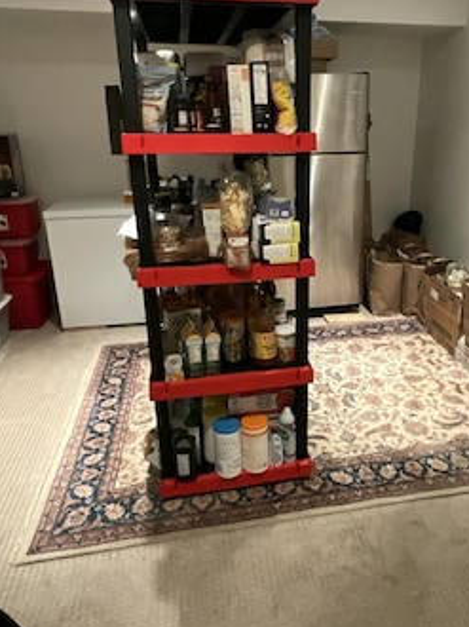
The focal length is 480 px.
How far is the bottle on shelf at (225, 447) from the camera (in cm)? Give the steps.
Opposite edges: (226, 416), (228, 479)
Real size ≈ 24.3 cm
Apparent size = √((228 − 226)² + (479 − 416)²) = 63 px
Depth = focal length × real size / apparent size = 480 × 24.3 / 63 = 185.1 cm
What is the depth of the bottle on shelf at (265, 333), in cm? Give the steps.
Opposite edges: (261, 306), (264, 367)
Real size ≈ 22.6 cm
Apparent size = √((264 − 261)² + (367 − 306)²) = 61 px
Depth = focal length × real size / apparent size = 480 × 22.6 / 61 = 177.8 cm
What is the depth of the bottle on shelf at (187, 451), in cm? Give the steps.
Opposite edges: (184, 428), (187, 480)
Real size ≈ 20.0 cm
Apparent size = √((187 − 184)² + (480 − 428)²) = 52 px
Depth = focal length × real size / apparent size = 480 × 20.0 / 52 = 184.6 cm
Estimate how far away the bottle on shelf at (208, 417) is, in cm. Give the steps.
Opposite edges: (213, 396), (212, 464)
Real size ≈ 26.7 cm
Apparent size = √((213 − 212)² + (464 − 396)²) = 68 px
Depth = focal length × real size / apparent size = 480 × 26.7 / 68 = 188.5 cm
